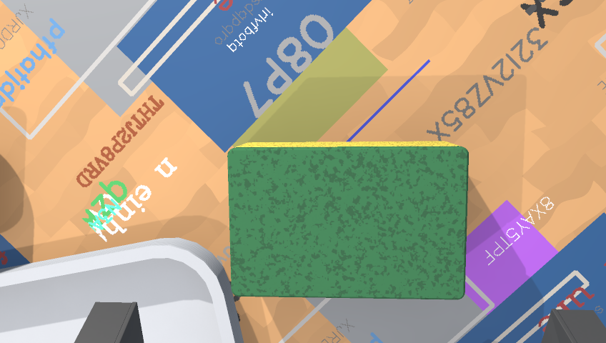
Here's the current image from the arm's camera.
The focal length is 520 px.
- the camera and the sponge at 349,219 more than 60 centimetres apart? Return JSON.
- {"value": false}
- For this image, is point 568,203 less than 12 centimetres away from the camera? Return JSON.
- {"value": false}
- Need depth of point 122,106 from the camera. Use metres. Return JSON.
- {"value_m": 0.271}
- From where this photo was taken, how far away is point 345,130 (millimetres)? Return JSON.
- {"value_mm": 264}
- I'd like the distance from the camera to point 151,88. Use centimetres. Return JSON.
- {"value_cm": 26.9}
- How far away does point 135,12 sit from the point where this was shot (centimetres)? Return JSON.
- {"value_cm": 26.5}
